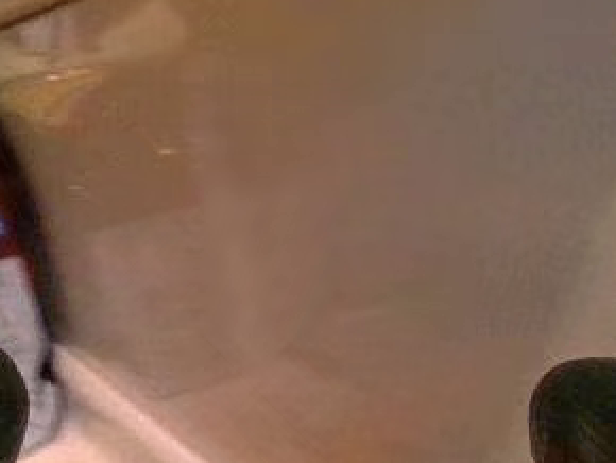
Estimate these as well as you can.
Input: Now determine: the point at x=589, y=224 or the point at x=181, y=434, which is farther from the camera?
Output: the point at x=181, y=434
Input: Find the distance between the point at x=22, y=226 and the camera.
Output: 384 mm
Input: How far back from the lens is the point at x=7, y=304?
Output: 375 mm
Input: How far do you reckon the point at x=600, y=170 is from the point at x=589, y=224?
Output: 8 mm
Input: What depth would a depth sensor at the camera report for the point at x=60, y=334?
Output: 405 mm
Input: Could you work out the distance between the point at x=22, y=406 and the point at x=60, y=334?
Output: 318 mm
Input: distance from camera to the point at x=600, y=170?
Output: 114 mm
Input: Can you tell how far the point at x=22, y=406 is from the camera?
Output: 99 mm
